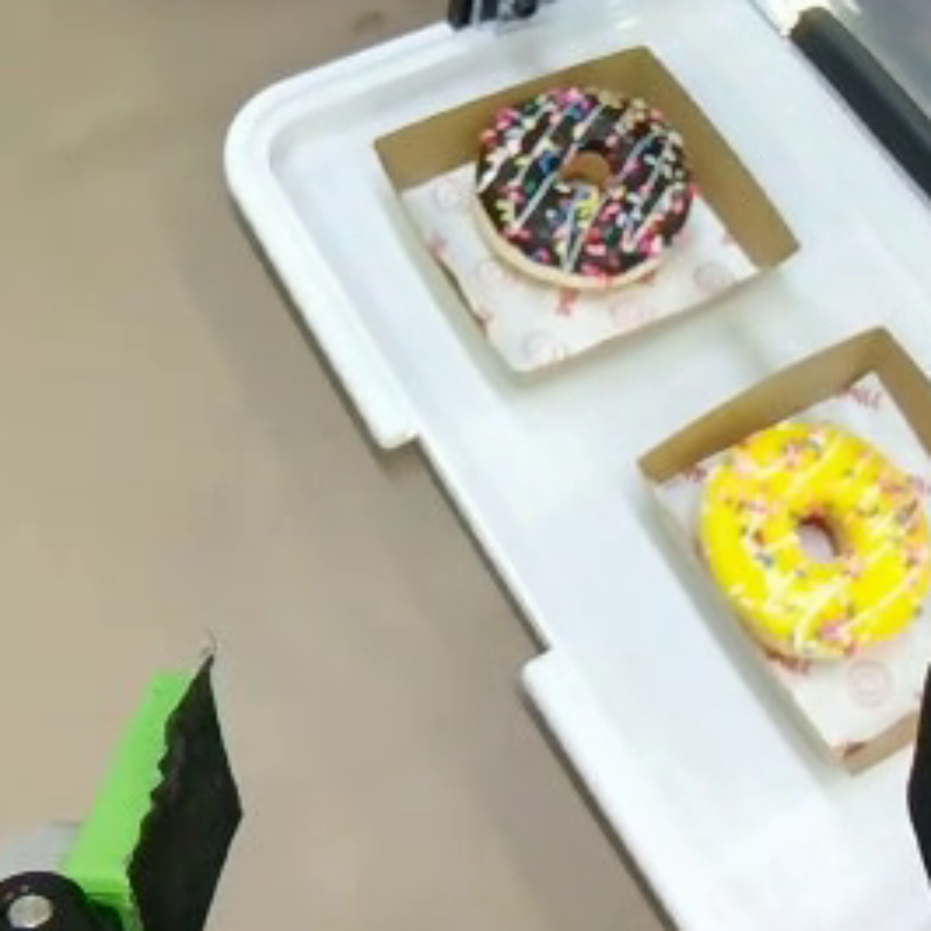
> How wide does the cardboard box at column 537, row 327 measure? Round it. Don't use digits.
Fourteen centimetres
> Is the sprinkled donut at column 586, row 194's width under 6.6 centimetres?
No
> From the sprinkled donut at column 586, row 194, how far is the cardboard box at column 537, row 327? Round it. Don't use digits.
Six centimetres
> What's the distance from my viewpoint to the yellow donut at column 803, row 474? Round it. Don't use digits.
Forty-seven centimetres
